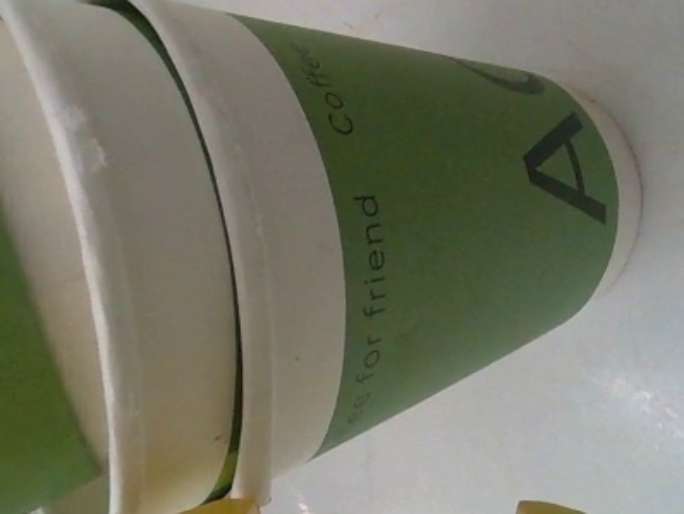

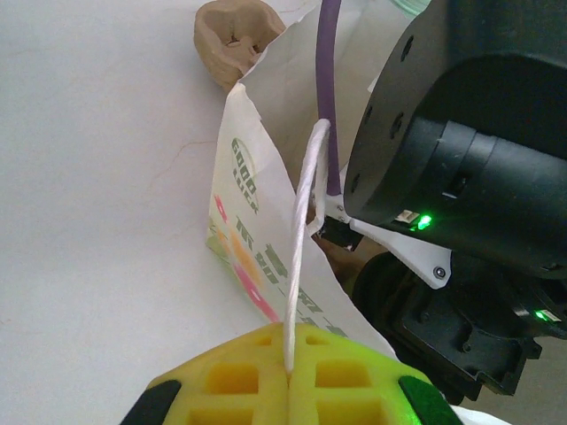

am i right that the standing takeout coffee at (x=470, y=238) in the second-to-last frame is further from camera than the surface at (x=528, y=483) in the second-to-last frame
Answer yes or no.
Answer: No.
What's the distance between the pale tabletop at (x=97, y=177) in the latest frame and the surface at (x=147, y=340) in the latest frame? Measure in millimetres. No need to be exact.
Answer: 183
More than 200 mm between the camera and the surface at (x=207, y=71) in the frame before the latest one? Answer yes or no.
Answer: No.
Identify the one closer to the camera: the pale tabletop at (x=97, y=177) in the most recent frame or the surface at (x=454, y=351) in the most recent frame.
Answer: surface at (x=454, y=351) in the most recent frame
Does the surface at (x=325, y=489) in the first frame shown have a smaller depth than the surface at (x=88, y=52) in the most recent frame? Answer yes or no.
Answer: Yes.
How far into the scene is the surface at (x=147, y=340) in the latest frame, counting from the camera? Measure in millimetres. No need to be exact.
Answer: 334
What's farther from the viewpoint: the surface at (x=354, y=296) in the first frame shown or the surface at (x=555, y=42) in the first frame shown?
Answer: surface at (x=555, y=42) in the first frame shown
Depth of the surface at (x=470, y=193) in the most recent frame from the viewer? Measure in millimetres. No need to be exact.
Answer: 77
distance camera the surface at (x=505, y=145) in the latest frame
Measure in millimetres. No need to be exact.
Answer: 70
